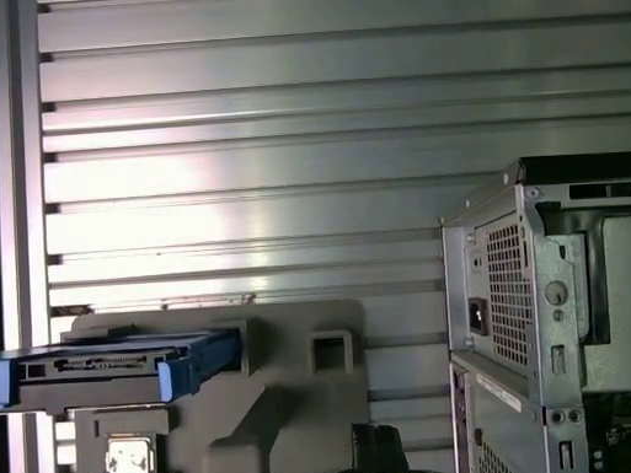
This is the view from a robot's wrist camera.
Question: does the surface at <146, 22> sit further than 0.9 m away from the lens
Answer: no

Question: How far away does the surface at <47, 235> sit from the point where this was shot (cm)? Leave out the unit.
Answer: 38.3

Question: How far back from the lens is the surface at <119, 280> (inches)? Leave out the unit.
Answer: 14.9

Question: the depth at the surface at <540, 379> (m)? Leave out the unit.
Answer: 0.187

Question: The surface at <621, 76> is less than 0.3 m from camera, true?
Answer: no

